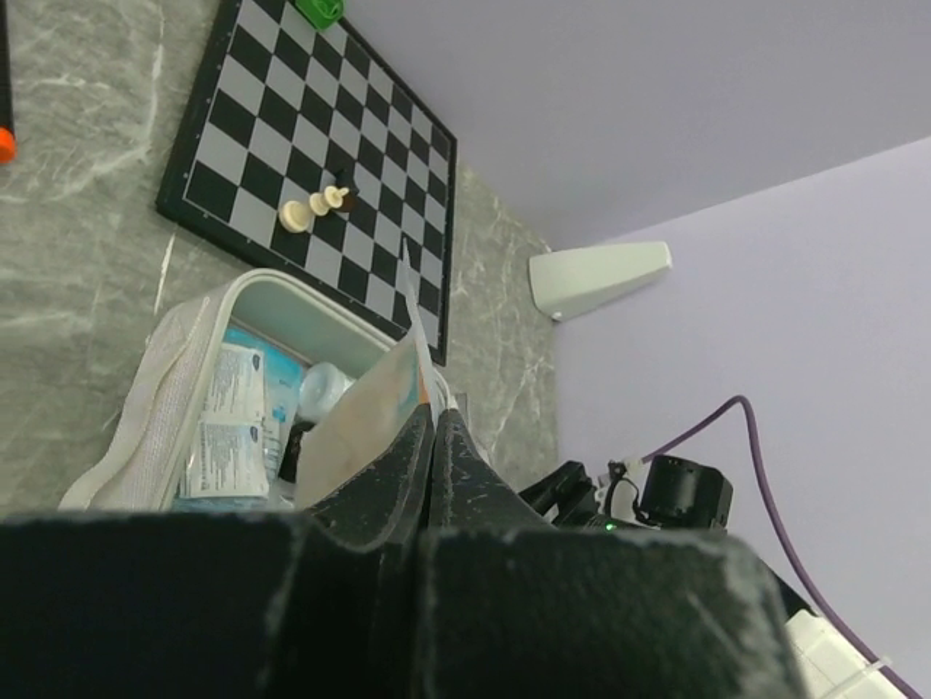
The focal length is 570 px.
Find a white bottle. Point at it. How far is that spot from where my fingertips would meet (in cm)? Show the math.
Where the fingertips would meet: pixel (440, 421), depth ≈ 14.9 cm
White bottle: pixel (325, 385), depth ≈ 43.0 cm
Forward = object depth − fingertip depth = 43.0 − 14.9 = 28.1 cm
Right of the fingertips ≈ -9.8 cm
Down from the fingertips ≈ 0.6 cm
Total distance = √(forward² + right² + down²) = √(28.1² + (-9.8)² + 0.6²) = 29.8 cm
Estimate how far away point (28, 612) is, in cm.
3.1
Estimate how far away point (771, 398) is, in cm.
72.7
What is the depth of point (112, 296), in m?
0.35
